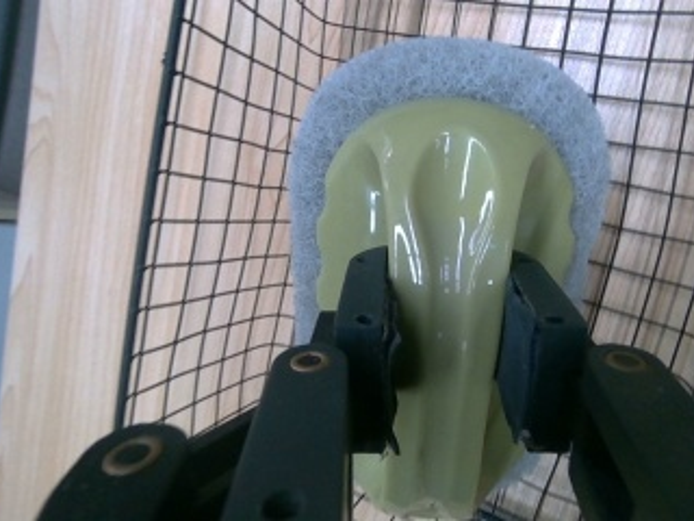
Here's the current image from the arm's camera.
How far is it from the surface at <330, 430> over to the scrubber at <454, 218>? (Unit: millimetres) approximately 47 mm
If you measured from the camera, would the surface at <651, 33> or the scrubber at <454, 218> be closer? the scrubber at <454, 218>
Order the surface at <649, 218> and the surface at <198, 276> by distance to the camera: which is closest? the surface at <649, 218>
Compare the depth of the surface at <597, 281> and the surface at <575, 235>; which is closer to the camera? the surface at <575, 235>
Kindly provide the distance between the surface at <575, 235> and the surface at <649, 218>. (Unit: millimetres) approximately 52 mm
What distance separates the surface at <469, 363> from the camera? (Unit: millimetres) approximately 88 mm
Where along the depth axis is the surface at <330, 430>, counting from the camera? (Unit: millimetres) approximately 58 mm
